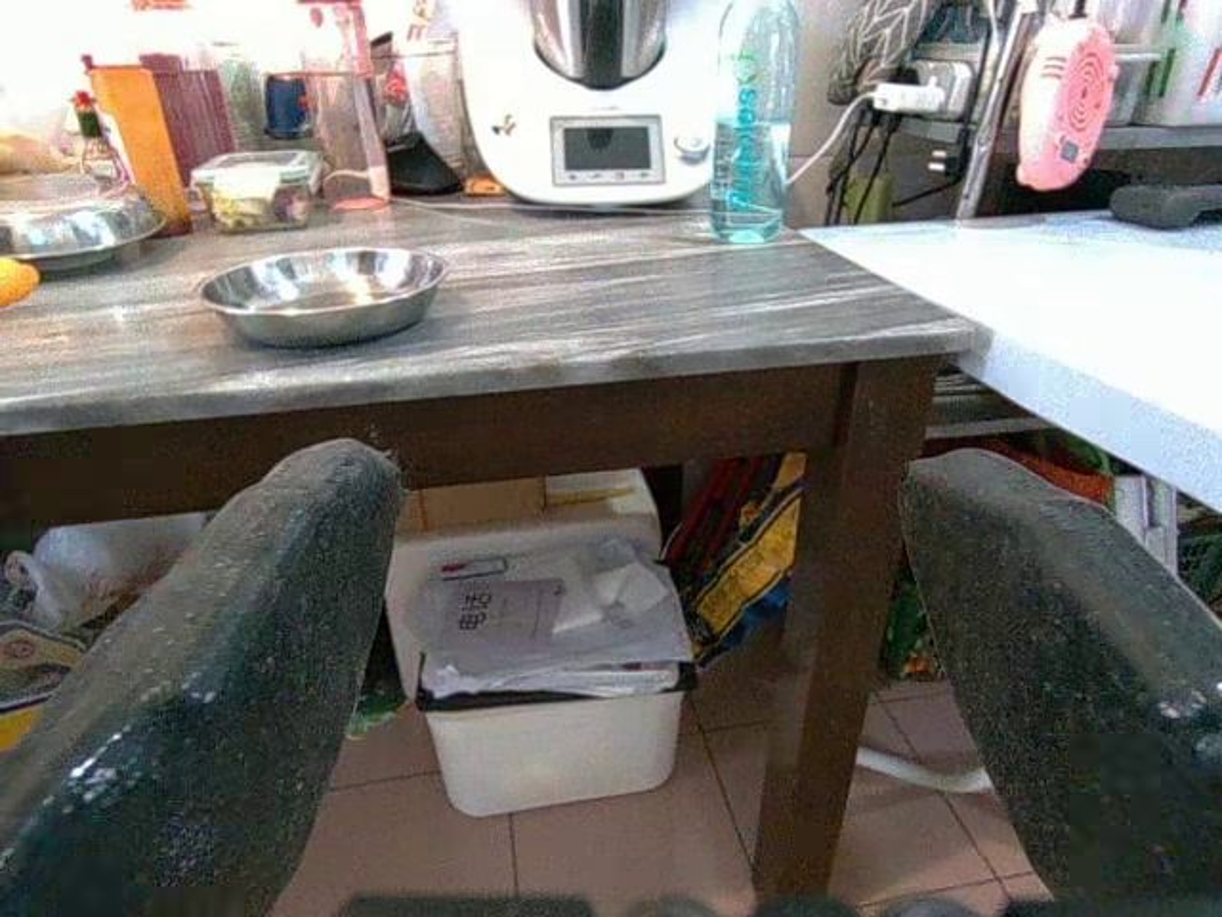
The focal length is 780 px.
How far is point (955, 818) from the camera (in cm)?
96.4
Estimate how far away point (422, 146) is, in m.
0.94
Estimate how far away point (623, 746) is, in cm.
94.1
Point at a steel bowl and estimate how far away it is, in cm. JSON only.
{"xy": [277, 291], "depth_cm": 54.6}
